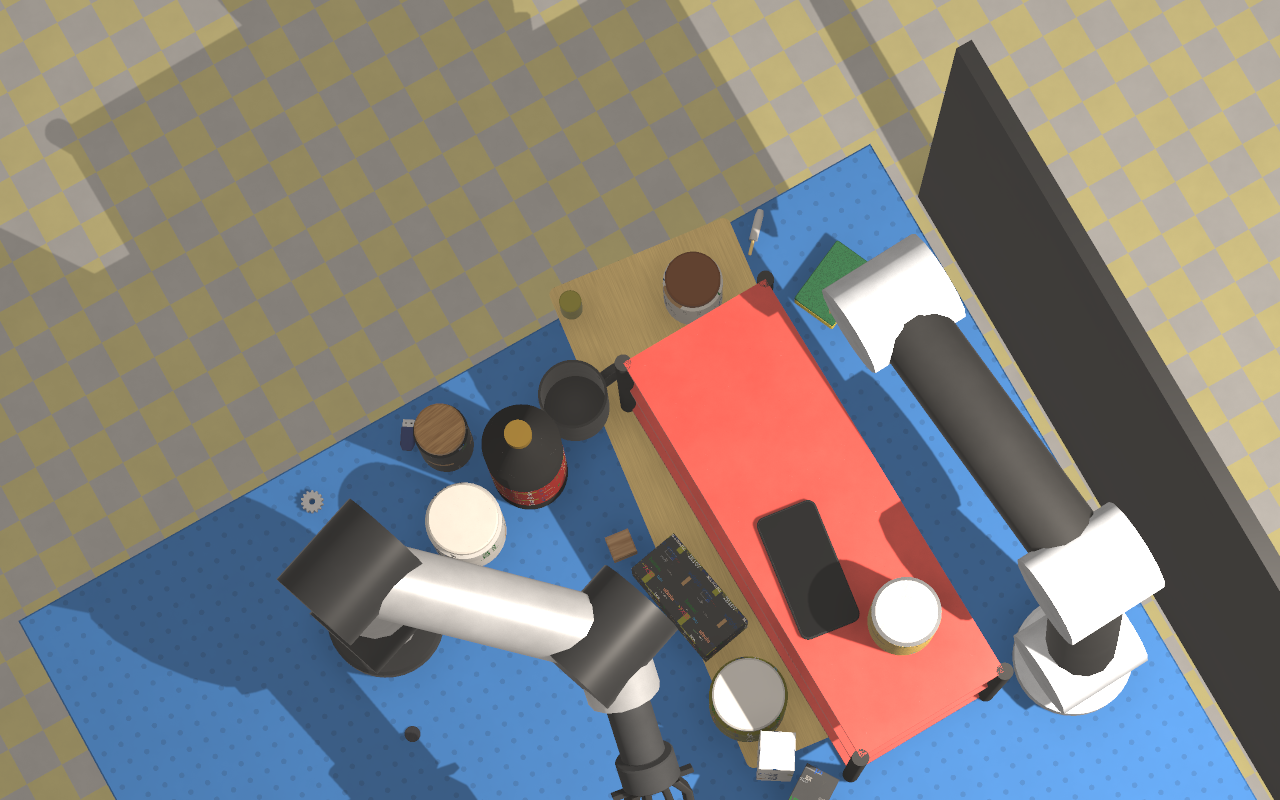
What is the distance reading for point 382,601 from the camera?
4.023 metres

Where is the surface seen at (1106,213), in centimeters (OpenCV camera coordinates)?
(61.8, -24.7, 527.2)

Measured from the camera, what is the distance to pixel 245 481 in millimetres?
5236

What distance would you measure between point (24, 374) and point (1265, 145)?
5.487 ft

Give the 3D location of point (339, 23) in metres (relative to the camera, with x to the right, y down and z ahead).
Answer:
(-0.402, -0.504, 5.329)

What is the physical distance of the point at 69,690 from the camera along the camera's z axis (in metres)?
4.589

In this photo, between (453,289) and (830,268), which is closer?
(830,268)

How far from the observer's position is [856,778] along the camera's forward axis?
4.502m

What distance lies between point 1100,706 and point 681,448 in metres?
0.604

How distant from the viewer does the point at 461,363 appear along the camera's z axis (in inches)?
206.92

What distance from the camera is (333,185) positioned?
5295mm

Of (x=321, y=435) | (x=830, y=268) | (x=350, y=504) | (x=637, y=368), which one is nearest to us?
(x=350, y=504)

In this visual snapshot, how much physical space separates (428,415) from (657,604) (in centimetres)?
35.1

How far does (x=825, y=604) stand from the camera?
4281 mm

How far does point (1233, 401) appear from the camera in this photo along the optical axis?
523.1 centimetres

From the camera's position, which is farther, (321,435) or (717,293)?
(321,435)

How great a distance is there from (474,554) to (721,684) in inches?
12.51

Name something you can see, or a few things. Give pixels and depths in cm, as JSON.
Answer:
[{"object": "box", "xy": [776, 756], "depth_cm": 435.9}, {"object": "can", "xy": [904, 616], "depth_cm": 417.6}]
